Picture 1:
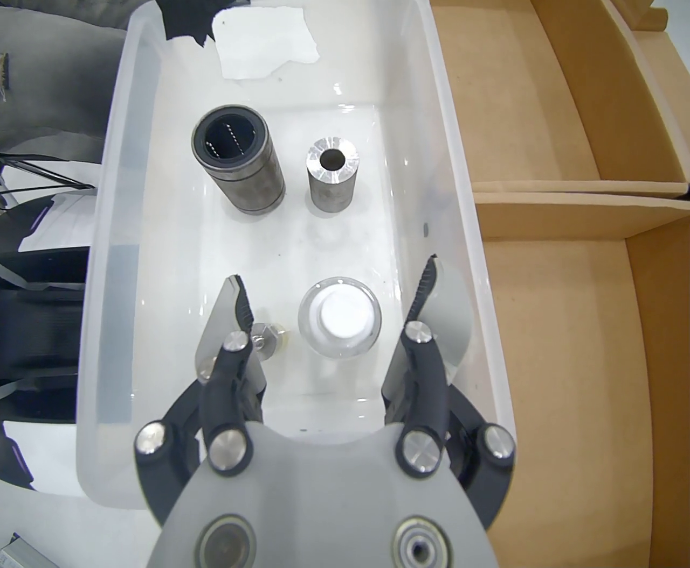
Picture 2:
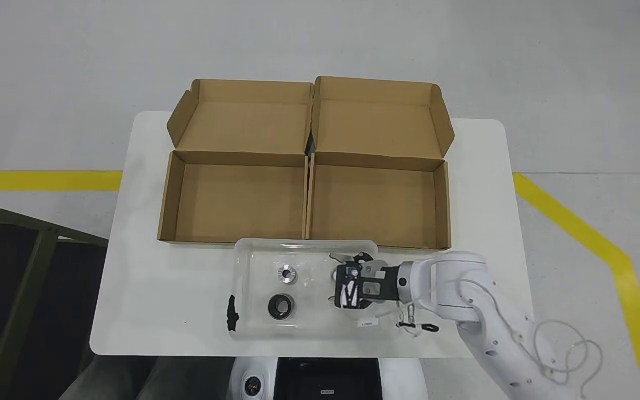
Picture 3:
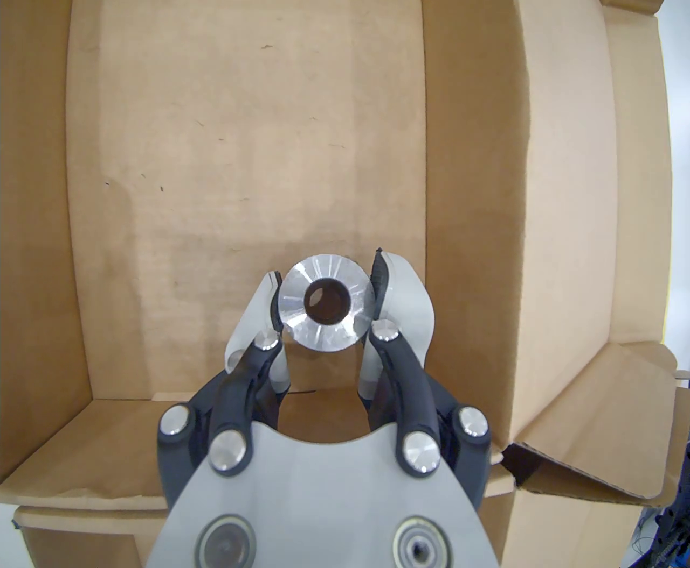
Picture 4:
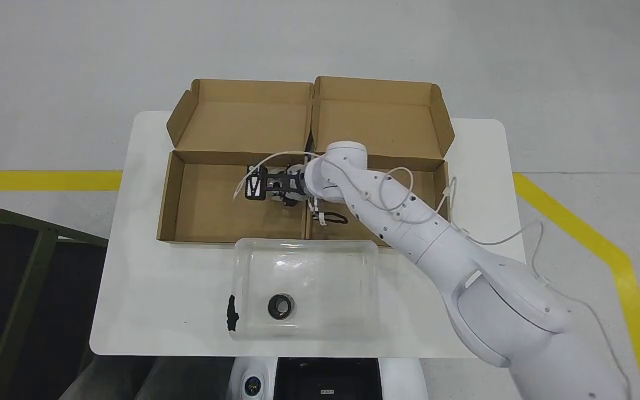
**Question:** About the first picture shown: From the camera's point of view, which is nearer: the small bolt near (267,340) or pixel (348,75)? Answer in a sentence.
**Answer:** I'd say the small bolt near (267,340).

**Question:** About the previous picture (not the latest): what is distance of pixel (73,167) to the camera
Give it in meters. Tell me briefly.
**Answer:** Depth: 0.128 m.

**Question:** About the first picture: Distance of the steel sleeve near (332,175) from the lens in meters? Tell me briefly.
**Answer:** Estimated at 0.182 m.

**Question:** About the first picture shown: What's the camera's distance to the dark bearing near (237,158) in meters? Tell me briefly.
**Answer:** Maybe 0.163 m.

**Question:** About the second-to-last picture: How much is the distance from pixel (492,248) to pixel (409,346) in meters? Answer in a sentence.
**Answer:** They're about 0.065 m apart.

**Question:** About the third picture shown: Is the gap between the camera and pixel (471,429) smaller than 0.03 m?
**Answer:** no

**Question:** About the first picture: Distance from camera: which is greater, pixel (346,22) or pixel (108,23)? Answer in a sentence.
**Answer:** That would be pixel (108,23).

